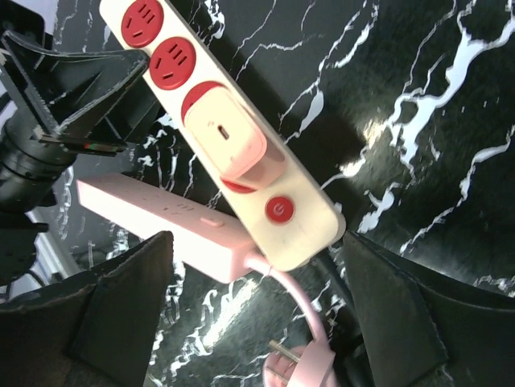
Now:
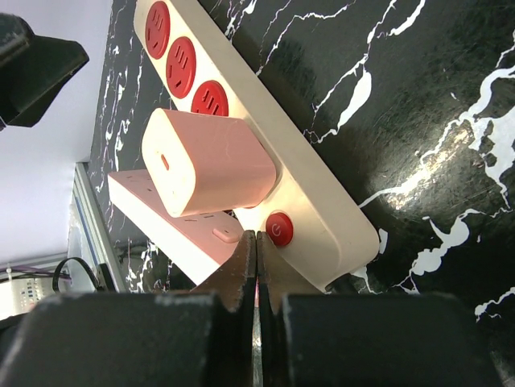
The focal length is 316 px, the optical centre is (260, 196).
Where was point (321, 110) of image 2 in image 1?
[286, 118]
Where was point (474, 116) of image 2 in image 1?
[392, 123]
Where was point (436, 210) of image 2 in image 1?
[373, 186]
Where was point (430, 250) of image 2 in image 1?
[371, 213]
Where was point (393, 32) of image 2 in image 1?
[336, 65]
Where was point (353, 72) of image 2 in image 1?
[309, 91]
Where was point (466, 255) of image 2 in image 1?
[392, 214]
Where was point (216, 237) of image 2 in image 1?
[205, 224]
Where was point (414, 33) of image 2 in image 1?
[351, 67]
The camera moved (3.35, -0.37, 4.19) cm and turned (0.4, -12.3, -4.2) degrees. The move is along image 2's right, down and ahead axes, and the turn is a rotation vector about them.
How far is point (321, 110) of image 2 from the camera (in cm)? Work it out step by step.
In image 1: (286, 118)
Lens distortion: small
Corrected for the turn = (286, 118) rotated by (-0.4, 12.3, 4.2) degrees = (362, 122)
Shift in x = 362 - 321 = 41 px
Pixels from centre = 362 - 260 = 102 px
Depth = (focal length * move right - pixels from centre * move ahead) / shift = (316 * 3.35 - 102 * 4.19) / 41 = (1058.6 - 427.38) / 41 = 631.22 / 41 = 15.4 cm
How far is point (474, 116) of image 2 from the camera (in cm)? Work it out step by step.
In image 1: (392, 123)
Lens distortion: small
Corrected for the turn = (392, 123) rotated by (-0.4, 12.3, 4.2) degrees = (487, 130)
Shift in y = 130 - 116 = 14 px
Pixels from centre = 130 - 196 = -66 px
Depth = (focal length * move down - pixels from centre * move ahead) / shift = (316 * (-0.37) - (-66) * 4.19) / 14 = (-116.92 - (-276.54)) / 14 = 159.62 / 14 = 11.4 cm
